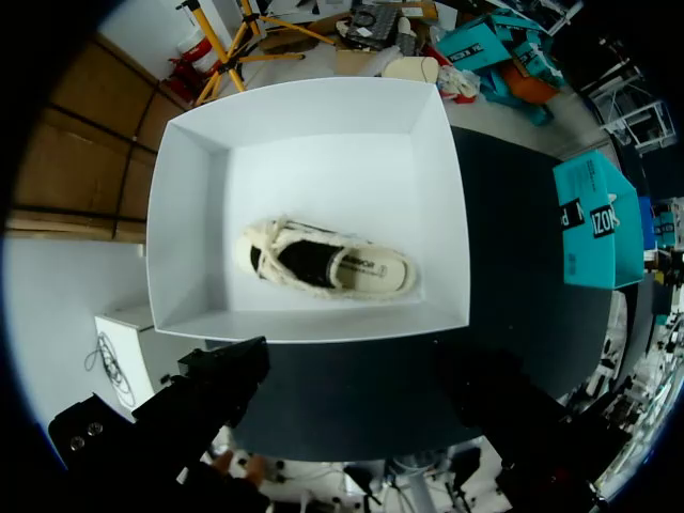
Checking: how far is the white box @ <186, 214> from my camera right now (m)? Approx. 0.279 metres
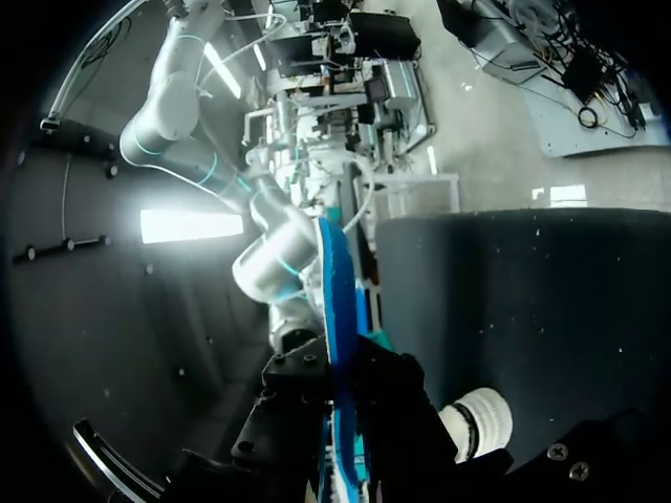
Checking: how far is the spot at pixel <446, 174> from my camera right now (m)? Approx. 1.258 metres
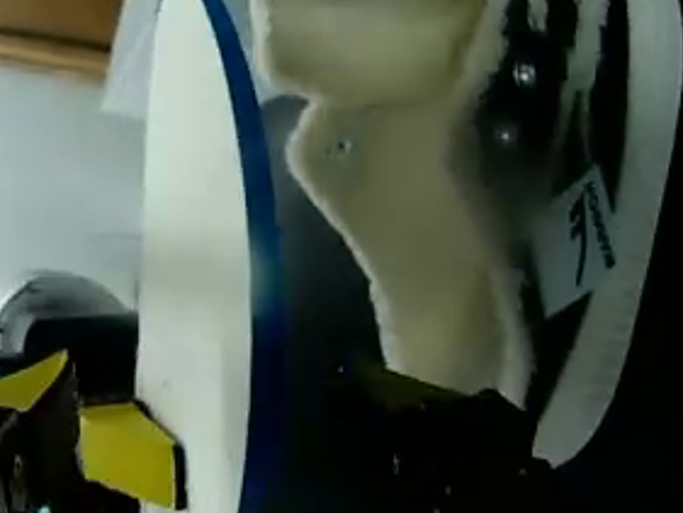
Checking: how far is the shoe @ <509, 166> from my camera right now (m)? Approx. 0.123 metres
